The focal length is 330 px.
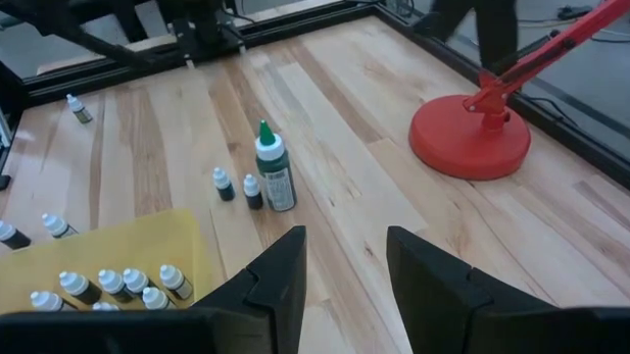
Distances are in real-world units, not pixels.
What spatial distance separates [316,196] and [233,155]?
14.3 cm

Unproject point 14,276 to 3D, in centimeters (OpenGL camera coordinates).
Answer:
(-28.1, -9.4, -30.7)

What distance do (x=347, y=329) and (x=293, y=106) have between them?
0.352 m

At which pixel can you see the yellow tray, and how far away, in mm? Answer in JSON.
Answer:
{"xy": [85, 256], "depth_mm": 319}

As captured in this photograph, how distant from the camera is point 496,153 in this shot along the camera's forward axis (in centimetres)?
39.3

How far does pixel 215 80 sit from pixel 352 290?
0.467 meters

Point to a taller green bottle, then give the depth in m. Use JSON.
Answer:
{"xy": [274, 175], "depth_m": 0.348}

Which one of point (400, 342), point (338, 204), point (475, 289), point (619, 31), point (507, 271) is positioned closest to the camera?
point (475, 289)

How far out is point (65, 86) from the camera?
618 millimetres

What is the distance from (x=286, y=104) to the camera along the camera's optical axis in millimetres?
542

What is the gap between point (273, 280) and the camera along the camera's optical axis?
0.227 feet

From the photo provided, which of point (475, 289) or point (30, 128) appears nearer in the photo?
point (475, 289)

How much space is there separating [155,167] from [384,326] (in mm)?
365

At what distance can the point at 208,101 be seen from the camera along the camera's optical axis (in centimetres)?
56.9

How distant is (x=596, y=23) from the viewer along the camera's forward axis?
0.336 meters

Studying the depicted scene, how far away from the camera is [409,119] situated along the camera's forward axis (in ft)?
1.604

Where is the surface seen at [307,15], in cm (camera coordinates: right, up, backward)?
(-1.6, 36.2, -74.6)

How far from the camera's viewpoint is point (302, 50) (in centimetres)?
66.4

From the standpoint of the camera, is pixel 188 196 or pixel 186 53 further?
pixel 186 53
